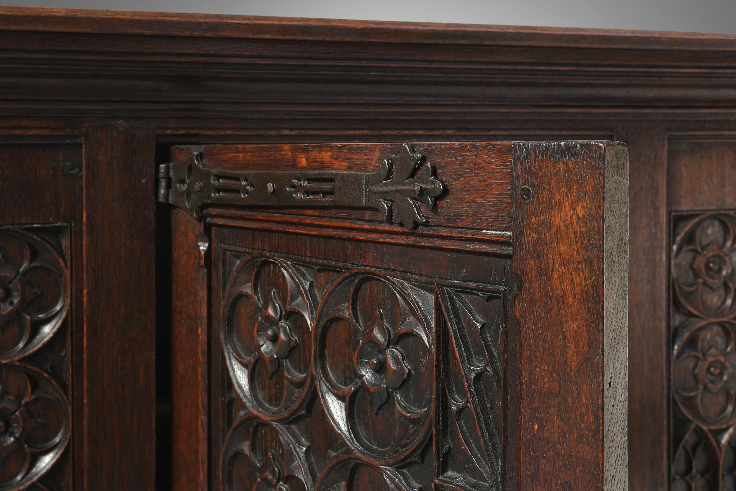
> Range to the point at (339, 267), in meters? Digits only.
0.759
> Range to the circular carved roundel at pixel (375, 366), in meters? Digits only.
0.734
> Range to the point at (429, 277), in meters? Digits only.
0.694
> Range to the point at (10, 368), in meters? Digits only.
0.876
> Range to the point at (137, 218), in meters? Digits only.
0.895
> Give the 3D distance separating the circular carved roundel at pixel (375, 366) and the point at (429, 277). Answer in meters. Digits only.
0.076
